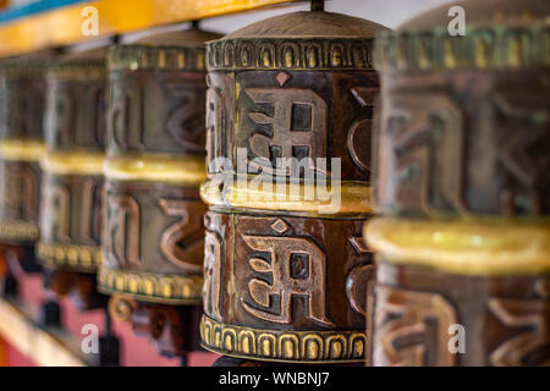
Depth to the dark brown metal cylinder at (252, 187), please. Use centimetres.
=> roughly 137.6 cm
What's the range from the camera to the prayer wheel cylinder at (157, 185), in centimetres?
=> roughly 162.5 cm
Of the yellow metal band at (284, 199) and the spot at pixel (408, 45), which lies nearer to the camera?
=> the spot at pixel (408, 45)
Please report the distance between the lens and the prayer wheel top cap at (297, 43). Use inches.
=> roughly 53.8 in
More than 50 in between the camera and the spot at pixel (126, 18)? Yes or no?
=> yes
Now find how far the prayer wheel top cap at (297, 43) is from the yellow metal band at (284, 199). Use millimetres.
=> roughly 138 mm
